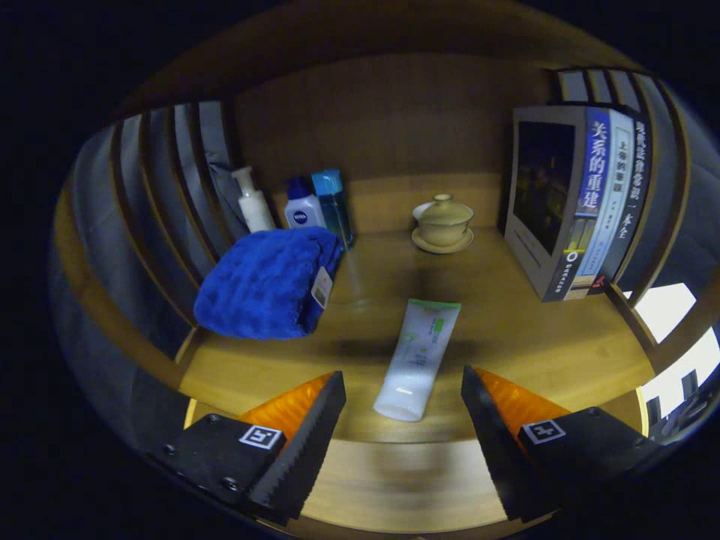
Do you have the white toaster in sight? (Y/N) N
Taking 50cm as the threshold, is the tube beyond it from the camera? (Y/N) N
